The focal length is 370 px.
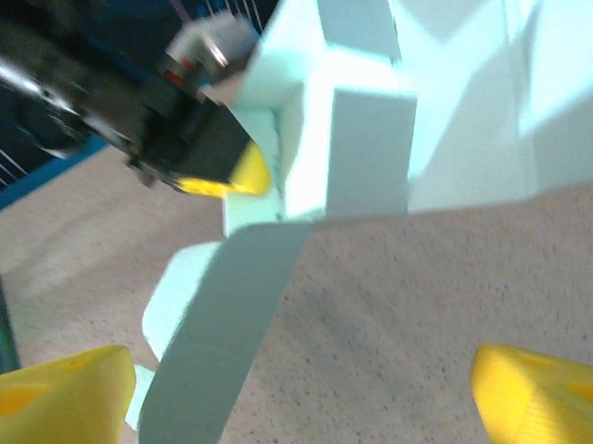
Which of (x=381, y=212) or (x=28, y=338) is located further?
(x=28, y=338)

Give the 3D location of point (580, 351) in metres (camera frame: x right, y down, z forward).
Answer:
(0.245, 0.112, 0.313)

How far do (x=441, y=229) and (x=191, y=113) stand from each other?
0.297m

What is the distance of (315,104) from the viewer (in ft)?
0.717

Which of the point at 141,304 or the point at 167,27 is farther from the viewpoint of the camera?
the point at 167,27

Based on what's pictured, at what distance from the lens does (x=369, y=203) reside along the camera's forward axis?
14.1cm

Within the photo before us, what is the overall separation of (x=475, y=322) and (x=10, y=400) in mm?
360

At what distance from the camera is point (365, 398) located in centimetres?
32.5

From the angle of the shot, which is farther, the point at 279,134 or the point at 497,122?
the point at 279,134

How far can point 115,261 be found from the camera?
1.580ft

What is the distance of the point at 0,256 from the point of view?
0.534 metres

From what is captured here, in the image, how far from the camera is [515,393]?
0.248 ft

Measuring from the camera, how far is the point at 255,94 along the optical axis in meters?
0.251

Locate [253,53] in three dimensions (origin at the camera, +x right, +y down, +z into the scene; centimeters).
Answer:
(-3.1, -12.3, 26.9)

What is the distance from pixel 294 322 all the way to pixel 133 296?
0.205 m

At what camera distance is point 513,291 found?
355mm

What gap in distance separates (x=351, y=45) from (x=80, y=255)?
1.630 ft

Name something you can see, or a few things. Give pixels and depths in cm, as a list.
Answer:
- folded card (370,119): 13.3 cm
